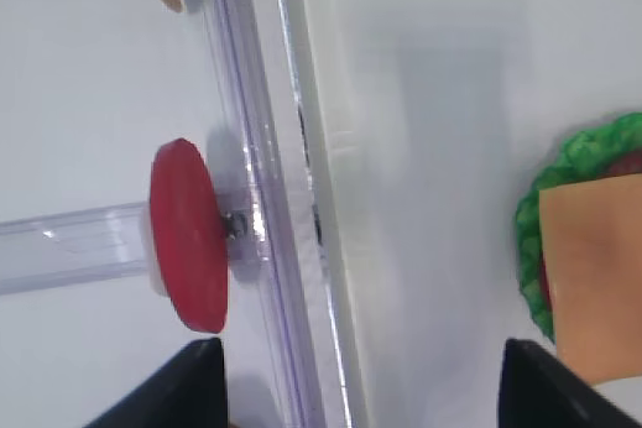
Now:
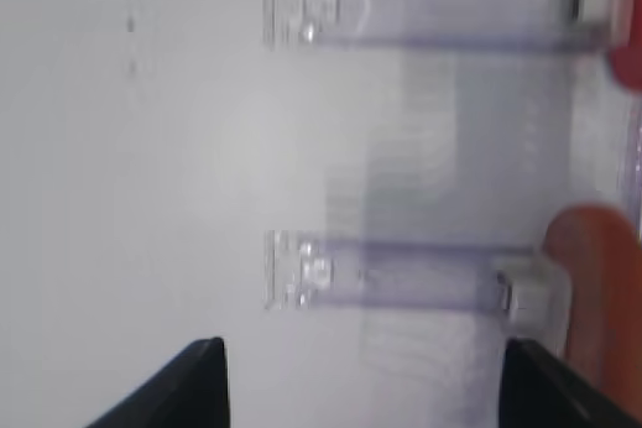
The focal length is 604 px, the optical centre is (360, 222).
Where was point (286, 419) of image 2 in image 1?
out of view
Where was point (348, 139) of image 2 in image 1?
[20, 371]
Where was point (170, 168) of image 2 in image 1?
out of view
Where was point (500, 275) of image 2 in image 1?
out of view
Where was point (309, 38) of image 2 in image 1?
out of view
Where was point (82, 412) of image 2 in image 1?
out of view
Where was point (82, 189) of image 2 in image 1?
out of view
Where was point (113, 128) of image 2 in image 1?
out of view
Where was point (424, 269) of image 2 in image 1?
out of view
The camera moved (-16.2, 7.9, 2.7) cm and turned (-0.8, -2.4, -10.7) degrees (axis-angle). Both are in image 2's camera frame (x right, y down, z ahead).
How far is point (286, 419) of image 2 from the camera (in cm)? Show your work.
Match in image 1: out of view, so can't triangulate
Depth ≈ 31.4 cm
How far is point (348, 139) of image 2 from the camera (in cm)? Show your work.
Match in image 1: (20, 371)
Lens distortion: small
With the camera's turn undone = (20, 371) rotated by (0.8, 2.4, 10.7) degrees = (33, 297)
Parallax in x = 33 − 348 = -315 px
Pixels from centre = 33 − 360 = -327 px
Depth = (focal length × move right − pixels from centre × move ahead) ÷ parallax = (604 × (-16.2) − (-327) × 2.7) ÷ (-315) = (-9784.8 − (-882.9)) ÷ (-315) = -8901.9 ÷ (-315) = 28.3 cm
